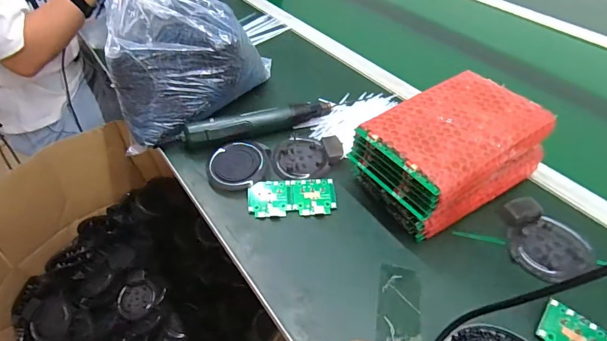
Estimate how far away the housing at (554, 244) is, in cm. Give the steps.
Opposite edges: (503, 204), (588, 271)
True span parallel to the image plane ≈ 12.9 cm
Apparent span = √((588 − 503)² + (271 − 204)²) = 108 px
Focal length ≈ 380 px
Depth = focal length × true span ÷ apparent span = 380 × 12.9 ÷ 108 = 45.4 cm
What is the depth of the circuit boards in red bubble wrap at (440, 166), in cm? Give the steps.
Opposite edges: (372, 196), (530, 100)
True span parallel to the image plane ≈ 23.9 cm
Apparent span = √((530 − 372)² + (196 − 100)²) = 185 px
Depth = focal length × true span ÷ apparent span = 380 × 23.9 ÷ 185 = 49.1 cm
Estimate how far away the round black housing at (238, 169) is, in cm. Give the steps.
Opposite edges: (206, 166), (269, 166)
True span parallel to the image plane ≈ 9.2 cm
Apparent span = 269 − 206 = 63 px
Depth = focal length × true span ÷ apparent span = 380 × 9.2 ÷ 63 = 55.5 cm
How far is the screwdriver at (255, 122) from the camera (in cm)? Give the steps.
Opposite edges: (179, 138), (330, 111)
True span parallel to the image plane ≈ 24.1 cm
Apparent span = √((330 − 179)² + (138 − 111)²) = 153 px
Depth = focal length × true span ÷ apparent span = 380 × 24.1 ÷ 153 = 59.9 cm
